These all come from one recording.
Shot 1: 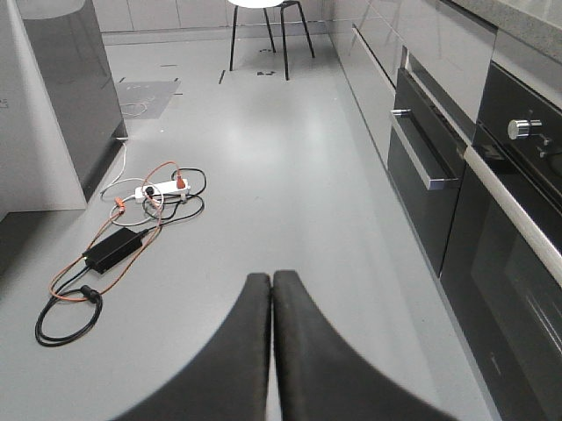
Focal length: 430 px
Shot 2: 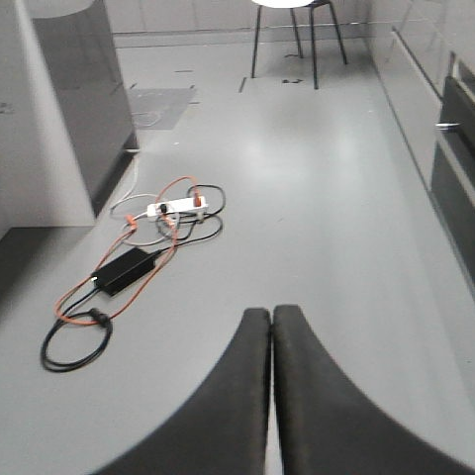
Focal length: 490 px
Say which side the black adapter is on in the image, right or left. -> Left
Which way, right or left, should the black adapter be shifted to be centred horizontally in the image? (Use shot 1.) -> Right
